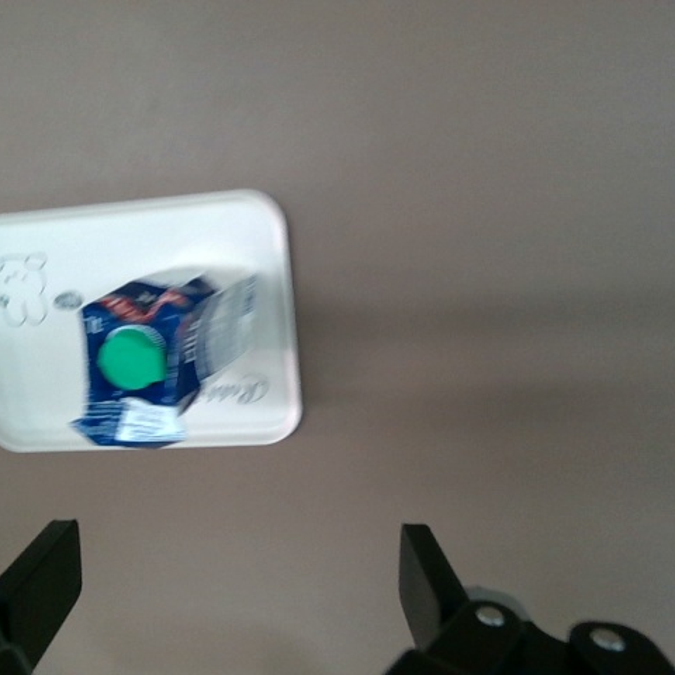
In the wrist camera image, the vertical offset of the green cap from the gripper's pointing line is 3.2 cm up.
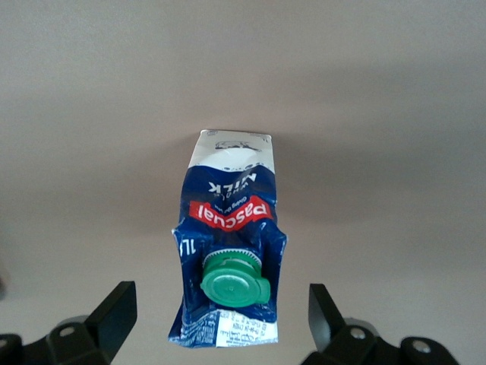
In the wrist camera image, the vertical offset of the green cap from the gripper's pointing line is 1.4 cm up.
